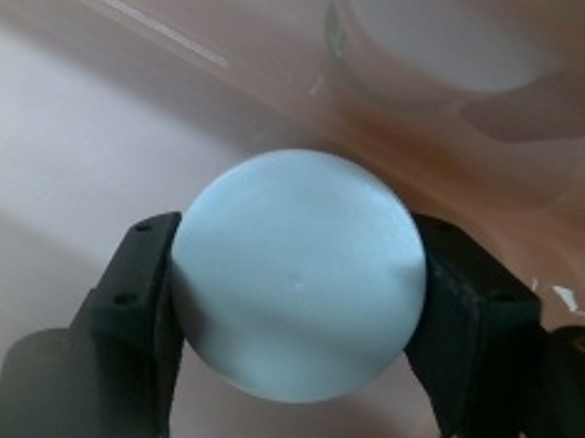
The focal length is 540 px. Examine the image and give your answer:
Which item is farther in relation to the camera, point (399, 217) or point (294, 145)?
point (294, 145)

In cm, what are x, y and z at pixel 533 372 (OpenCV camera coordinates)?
(3.2, 2.1, 7.6)

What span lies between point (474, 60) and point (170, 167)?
8.3 centimetres

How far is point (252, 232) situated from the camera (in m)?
0.084

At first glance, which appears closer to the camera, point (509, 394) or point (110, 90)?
point (509, 394)

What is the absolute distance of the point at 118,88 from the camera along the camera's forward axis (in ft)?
0.460

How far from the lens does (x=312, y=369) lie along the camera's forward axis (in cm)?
8.5

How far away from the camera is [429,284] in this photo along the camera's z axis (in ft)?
0.293

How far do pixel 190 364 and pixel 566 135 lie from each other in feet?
0.388

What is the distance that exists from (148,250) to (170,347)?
16mm

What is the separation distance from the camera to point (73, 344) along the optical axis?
2.67 inches

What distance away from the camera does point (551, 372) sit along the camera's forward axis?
0.070m

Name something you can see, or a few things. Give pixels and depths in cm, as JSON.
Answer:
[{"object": "ball", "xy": [297, 274], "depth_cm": 8.4}]

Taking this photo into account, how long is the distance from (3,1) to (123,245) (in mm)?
91

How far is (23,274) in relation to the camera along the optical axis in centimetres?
14.7

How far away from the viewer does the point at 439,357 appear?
0.085 m

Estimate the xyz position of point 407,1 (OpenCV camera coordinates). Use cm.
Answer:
(2.8, -5.5, 14.0)

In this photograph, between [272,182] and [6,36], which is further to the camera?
[6,36]
